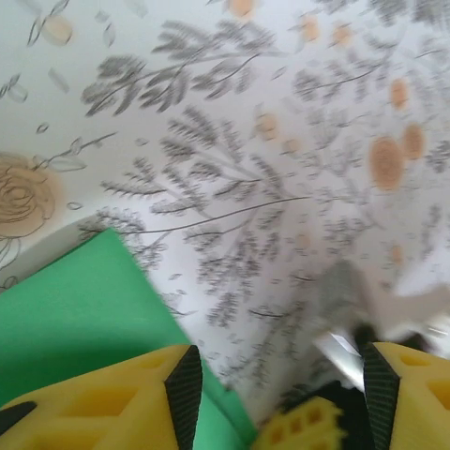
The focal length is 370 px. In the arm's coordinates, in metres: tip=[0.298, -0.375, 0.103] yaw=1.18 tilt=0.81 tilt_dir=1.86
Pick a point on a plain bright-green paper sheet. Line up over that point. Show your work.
Plain bright-green paper sheet: at (88, 313)
Where the gripper would land: (160, 310)
Offset right in the image: about -0.028 m
Offset up in the image: about 0.002 m
Image right, in the arm's axes = (cos(yaw), sin(yaw)) = (cos(1.18), sin(1.18)) = (0.381, 0.925)
Image up, in the arm's axes = (-sin(yaw), cos(yaw)) = (-0.925, 0.381)
Move = offset right * image right + offset up * image up = -0.028 * (0.381, 0.925) + 0.002 * (-0.925, 0.381) = (-0.013, -0.025) m
Goal = tip + move = (0.298, -0.375) + (-0.013, -0.025) = (0.285, -0.400) m
Length of the move = sqrt((-0.013)^2 + (-0.025)^2) = 0.028 m
Lined up already (within 0.02 m)? 0.028 >= 0.02, so no
